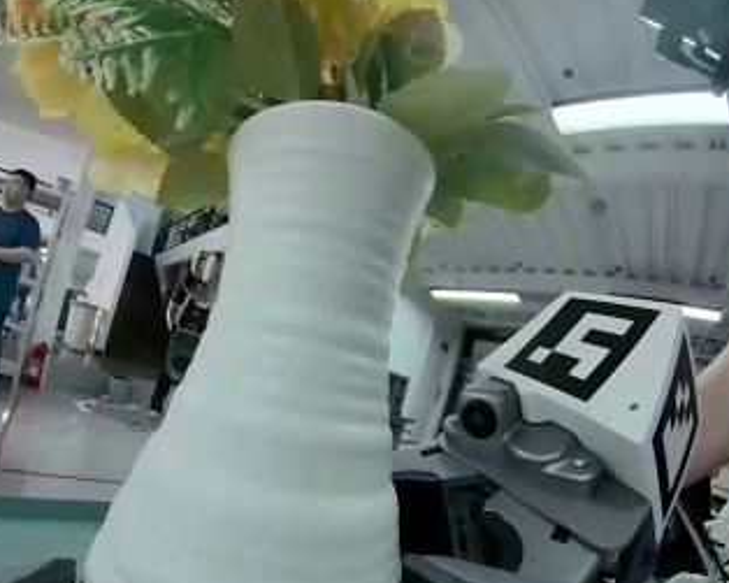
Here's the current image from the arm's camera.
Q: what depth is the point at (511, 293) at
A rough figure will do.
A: Somewhere near 4.3m.
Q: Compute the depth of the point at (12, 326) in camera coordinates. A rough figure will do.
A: Estimated at 2.0m.
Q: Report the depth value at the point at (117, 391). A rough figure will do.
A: Roughly 3.0m from the viewpoint.
